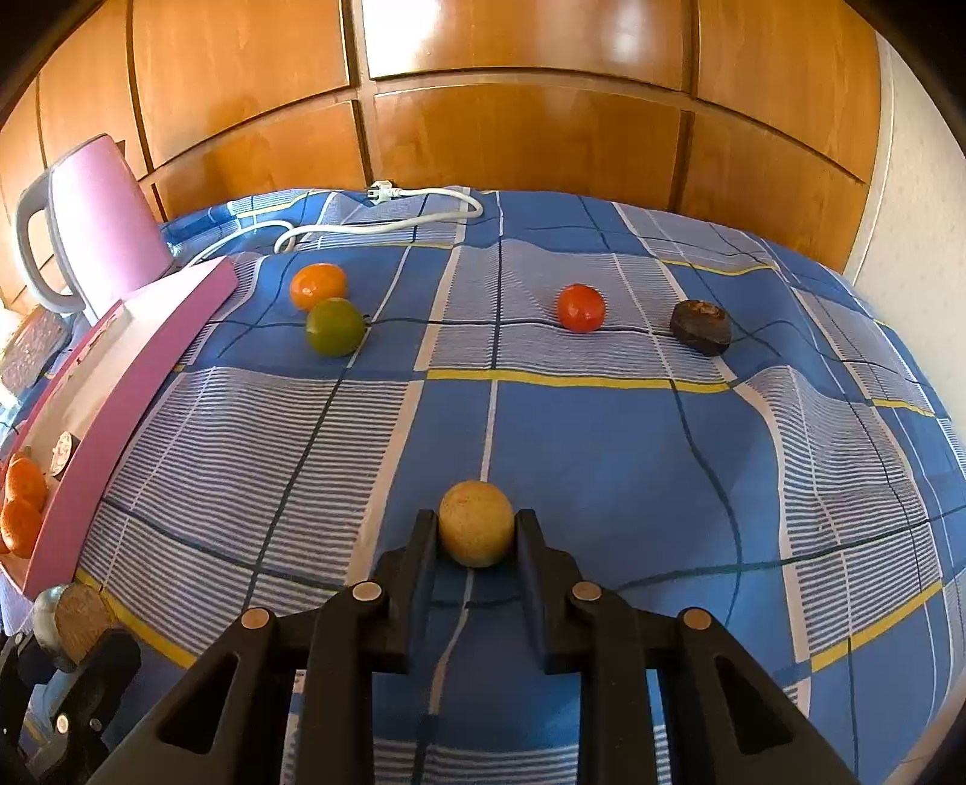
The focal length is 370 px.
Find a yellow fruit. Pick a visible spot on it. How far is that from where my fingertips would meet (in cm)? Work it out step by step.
Where the fingertips would meet: pixel (477, 522), depth ≈ 12.9 cm
Yellow fruit: pixel (474, 511), depth ≈ 11.0 cm
Forward = object depth − fingertip depth = 11.0 − 12.9 = -1.9 cm
Right of the fingertips ≈ -0.1 cm
Down from the fingertips ≈ -0.9 cm
Total distance = √(forward² + right² + down²) = √((-1.9)² + (-0.1)² + (-0.9)²) = 2.1 cm
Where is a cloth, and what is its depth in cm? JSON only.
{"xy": [783, 483], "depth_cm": 11.7}
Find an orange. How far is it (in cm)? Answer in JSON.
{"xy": [317, 282], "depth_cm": 21.6}
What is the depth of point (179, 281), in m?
0.237
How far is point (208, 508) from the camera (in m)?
0.130
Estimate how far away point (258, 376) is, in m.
0.188
